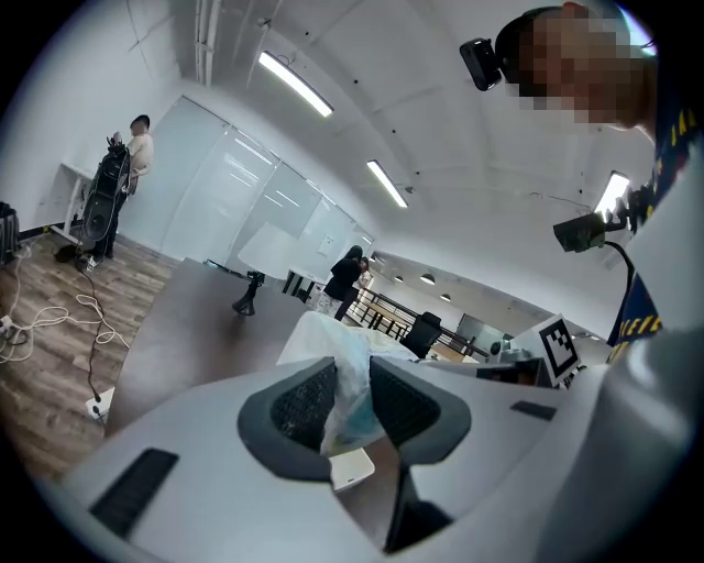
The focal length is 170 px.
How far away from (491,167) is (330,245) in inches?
138.38

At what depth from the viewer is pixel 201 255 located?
2.177 meters

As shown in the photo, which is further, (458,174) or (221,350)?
(458,174)

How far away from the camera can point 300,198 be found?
2.944m

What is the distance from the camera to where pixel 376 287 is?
21.229ft

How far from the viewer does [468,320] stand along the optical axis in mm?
6686

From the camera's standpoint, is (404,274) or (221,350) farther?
(404,274)

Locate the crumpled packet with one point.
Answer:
(343, 379)

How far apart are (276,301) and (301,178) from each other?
283.7 centimetres

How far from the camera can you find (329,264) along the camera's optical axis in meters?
3.902

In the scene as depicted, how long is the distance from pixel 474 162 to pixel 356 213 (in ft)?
8.898

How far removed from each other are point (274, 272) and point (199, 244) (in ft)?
8.899

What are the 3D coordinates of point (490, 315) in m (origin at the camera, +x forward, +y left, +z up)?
(5.078, -5.166, -1.355)

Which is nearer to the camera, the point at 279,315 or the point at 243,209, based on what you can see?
the point at 279,315

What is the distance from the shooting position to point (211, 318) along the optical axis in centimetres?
44.0

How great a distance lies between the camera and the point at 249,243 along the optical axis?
0.548 m

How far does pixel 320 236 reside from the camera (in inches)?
138.12

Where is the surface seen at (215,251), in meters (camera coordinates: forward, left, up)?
(2.299, 2.282, 0.463)
